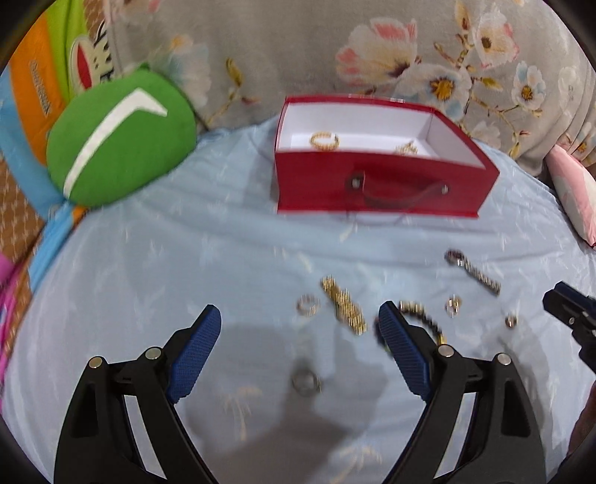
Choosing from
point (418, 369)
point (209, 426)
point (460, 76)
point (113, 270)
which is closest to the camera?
point (418, 369)

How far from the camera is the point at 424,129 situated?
16.33 inches

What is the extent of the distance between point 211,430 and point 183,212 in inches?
11.14

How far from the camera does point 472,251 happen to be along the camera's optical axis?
0.244 metres

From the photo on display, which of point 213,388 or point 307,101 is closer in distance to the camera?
point 213,388

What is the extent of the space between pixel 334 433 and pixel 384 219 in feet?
0.832

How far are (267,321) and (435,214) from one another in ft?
0.908

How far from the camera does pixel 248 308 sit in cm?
20.3

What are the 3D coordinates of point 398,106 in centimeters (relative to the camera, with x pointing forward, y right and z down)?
(38.5, 20.8, -28.1)

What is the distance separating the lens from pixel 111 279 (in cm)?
21.9

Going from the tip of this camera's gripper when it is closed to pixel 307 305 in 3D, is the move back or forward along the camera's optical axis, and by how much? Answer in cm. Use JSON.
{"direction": "forward", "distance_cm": 7.4}

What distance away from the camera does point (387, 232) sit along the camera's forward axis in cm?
26.7

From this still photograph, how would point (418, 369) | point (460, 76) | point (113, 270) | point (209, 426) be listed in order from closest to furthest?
point (418, 369) < point (209, 426) < point (113, 270) < point (460, 76)

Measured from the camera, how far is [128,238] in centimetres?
27.1

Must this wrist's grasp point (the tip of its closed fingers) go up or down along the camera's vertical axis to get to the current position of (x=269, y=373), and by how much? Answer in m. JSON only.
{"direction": "down", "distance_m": 0.070}

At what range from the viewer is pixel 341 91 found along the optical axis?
0.424 metres

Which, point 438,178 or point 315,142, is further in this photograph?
point 315,142

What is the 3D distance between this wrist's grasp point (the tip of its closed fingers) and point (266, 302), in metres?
0.085

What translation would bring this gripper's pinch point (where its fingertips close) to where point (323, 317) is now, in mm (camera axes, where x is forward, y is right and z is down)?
(65, 23, 33)

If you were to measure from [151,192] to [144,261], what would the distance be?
18.3 centimetres

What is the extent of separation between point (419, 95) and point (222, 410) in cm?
64.5

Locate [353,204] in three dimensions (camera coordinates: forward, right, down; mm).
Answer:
(293, 73, -49)

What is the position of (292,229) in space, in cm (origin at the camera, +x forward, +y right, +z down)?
(27.4, -0.6, -1.5)

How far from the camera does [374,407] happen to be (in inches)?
5.36

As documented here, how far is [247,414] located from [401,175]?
0.292 m

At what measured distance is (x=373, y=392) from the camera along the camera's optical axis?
14.5 cm

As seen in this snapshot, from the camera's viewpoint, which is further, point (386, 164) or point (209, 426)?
point (386, 164)
